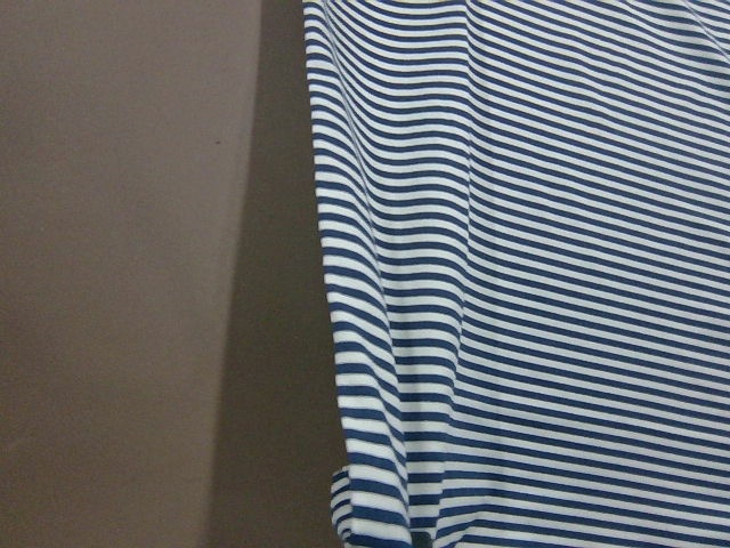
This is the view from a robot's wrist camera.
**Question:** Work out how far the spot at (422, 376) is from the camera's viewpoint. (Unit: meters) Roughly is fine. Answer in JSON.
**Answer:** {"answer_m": 0.17}

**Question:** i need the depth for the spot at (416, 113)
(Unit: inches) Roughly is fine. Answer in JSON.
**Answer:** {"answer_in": 9}

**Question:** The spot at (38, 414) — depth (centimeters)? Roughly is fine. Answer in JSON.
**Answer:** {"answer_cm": 19}

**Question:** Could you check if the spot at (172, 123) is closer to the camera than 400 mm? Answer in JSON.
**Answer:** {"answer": true}

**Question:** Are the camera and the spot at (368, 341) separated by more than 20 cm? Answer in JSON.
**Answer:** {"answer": false}

